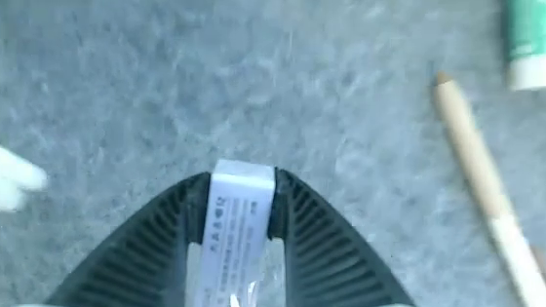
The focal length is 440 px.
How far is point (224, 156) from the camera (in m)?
0.206
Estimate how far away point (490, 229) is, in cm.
20.1
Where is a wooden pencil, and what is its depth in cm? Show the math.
Location: (485, 185)
Endpoints: (481, 212), (509, 200)
Apparent span = √((509 - 481)² + (212 - 200)²) = 30 px
True span ≈ 1.3 cm
Depth = focal length × true span / apparent span = 440 × 1.3 / 30 = 19.1 cm
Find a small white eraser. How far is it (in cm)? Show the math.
Location: (232, 233)
Endpoints: (202, 245), (260, 254)
Apparent span = √((260 - 202)² + (254 - 245)²) = 59 px
True span ≈ 1.5 cm
Depth = focal length × true span / apparent span = 440 × 1.5 / 59 = 11.2 cm
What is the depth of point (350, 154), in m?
0.204
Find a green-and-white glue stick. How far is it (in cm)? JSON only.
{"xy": [531, 5], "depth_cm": 19.6}
